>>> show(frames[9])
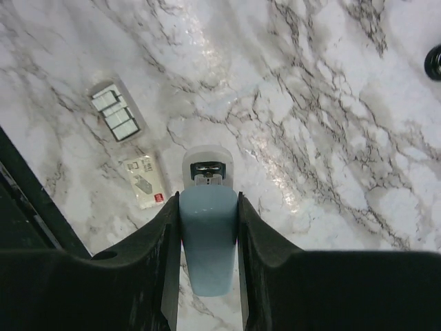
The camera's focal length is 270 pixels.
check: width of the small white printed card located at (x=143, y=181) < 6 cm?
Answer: yep
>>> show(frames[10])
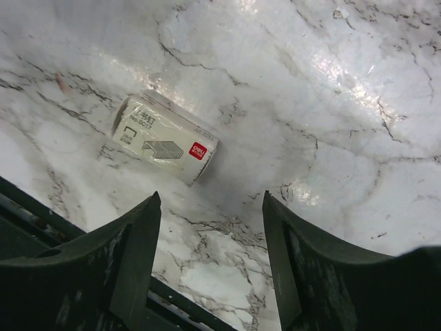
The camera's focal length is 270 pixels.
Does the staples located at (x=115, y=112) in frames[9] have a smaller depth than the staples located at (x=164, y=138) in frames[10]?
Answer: nope
